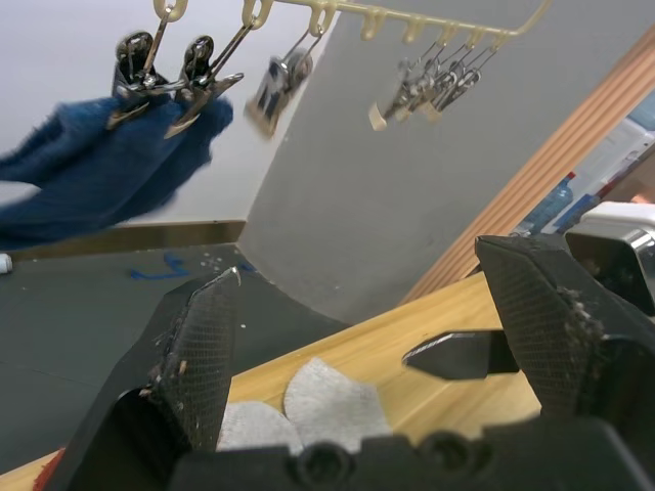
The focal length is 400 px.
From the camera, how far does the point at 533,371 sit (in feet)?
0.267

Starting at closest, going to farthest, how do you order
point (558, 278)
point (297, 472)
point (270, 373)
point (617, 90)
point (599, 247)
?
point (297, 472) < point (558, 278) < point (599, 247) < point (270, 373) < point (617, 90)

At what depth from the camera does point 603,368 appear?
0.063 meters

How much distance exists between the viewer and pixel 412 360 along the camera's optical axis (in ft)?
0.639

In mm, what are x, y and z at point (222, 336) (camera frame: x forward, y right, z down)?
(92, -24, 21)

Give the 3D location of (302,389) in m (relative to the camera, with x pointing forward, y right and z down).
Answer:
(0.312, -0.020, 0.111)

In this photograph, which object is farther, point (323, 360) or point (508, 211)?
point (508, 211)

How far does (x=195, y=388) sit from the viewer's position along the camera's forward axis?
72mm

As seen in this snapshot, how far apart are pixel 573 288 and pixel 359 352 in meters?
0.318

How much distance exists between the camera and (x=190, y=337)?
0.240ft

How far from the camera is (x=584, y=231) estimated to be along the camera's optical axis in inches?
6.64

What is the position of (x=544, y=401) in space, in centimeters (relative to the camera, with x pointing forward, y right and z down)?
(7.7, 4.2, 3.0)

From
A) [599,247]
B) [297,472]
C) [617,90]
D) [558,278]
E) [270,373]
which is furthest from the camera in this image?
[617,90]

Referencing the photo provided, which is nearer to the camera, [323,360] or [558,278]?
[558,278]

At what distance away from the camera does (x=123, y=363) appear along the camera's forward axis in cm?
6.6

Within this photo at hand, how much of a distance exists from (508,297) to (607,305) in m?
0.027

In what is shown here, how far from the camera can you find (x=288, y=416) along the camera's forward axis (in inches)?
11.30

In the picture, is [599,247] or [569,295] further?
[599,247]

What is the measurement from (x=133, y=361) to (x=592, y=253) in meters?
0.173

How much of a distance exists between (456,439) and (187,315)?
0.163 ft

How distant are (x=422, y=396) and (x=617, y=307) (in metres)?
0.335

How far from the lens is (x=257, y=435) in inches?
10.40

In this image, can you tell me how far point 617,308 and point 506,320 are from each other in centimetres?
3.2
